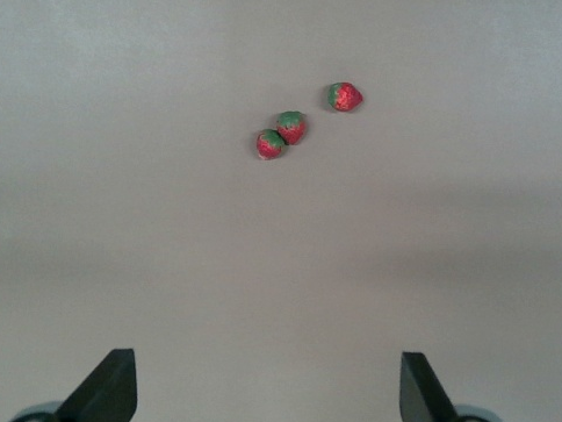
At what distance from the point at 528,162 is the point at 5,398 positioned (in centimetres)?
74.2

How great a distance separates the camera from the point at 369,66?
1.639 ft

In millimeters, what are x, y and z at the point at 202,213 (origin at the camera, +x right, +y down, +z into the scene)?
(-94, 2, 549)

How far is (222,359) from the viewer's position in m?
0.600

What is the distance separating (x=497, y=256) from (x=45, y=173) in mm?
559

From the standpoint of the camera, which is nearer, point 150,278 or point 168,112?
point 168,112

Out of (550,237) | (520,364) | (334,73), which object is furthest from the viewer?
(520,364)

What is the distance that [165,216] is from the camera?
55.2cm

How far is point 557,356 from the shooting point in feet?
1.912

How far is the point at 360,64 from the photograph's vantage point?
499 millimetres

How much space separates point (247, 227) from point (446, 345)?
30.3 cm

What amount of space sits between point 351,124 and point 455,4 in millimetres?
174

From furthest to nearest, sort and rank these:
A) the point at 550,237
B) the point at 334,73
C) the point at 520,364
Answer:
the point at 520,364 → the point at 550,237 → the point at 334,73

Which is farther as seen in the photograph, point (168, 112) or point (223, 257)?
point (223, 257)

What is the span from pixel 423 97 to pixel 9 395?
66.0 centimetres

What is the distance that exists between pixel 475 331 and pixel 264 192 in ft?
1.082

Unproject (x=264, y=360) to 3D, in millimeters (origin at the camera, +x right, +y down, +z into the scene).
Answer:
(-22, 197, 599)

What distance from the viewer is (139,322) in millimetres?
590

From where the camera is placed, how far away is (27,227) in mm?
561

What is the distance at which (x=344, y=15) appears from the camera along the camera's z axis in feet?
1.595

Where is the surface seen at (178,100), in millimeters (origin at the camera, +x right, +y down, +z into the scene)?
(-117, -127, 517)

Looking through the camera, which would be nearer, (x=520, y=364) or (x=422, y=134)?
(x=422, y=134)

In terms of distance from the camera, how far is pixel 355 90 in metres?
0.494
